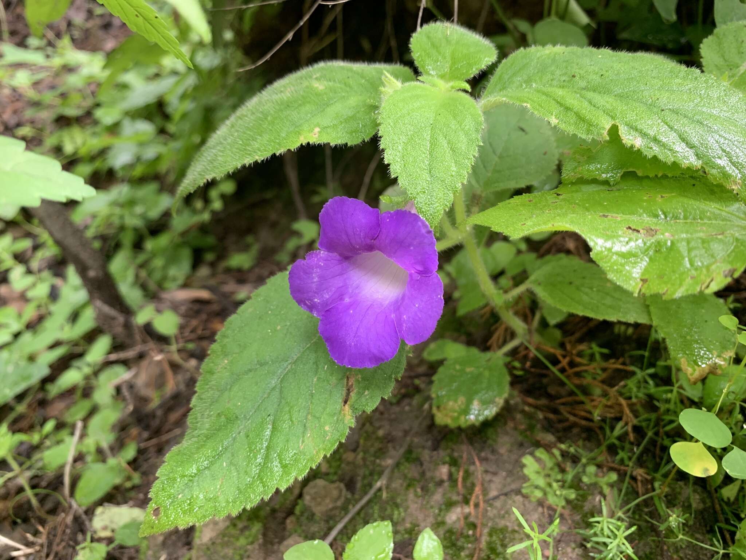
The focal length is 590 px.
For the hairy green leaf at pixel 262,411, is its width over 2.6 cm? Write 1 for yes and 0 for no. 1
What's the minimum gripper opening that fits around the flower center, in centimetres? Round it. 1 cm
In this image, which is closer: the hairy green leaf at pixel 262,411 or the dry brown stick at pixel 377,482? The hairy green leaf
distance from camera to the plant stem at pixel 483,272, in centimetres? Round it. 18 cm
